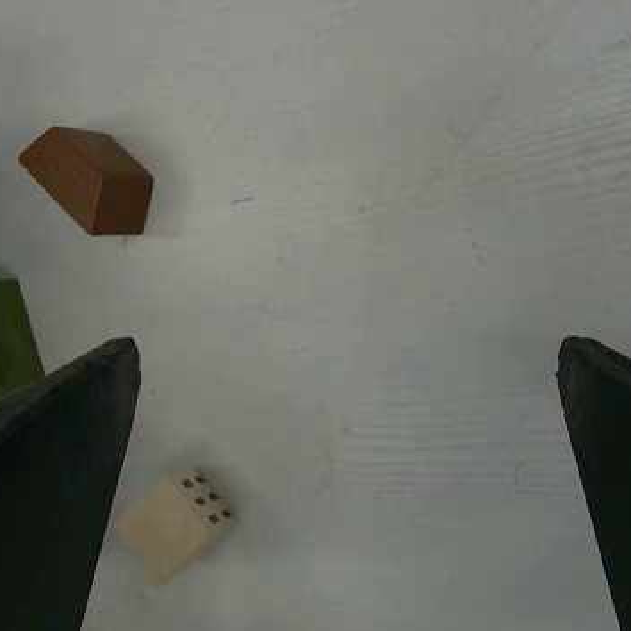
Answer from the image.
(1) In an image editor, if I drag the gripper horizontally until it overlaps the cube at (184,517), which direction, right or left, do I drag? Return JSON.
Solution: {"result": "left"}
(2) If only the left half of the picture were kept, would the brown block at (84,170) be cropped out? Return JSON.
Solution: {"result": "no"}
(3) After a horizontal mirror of the image, is the brown block at (84,170) found to the left or right of the cube at (184,517)? Return JSON.
Solution: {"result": "right"}
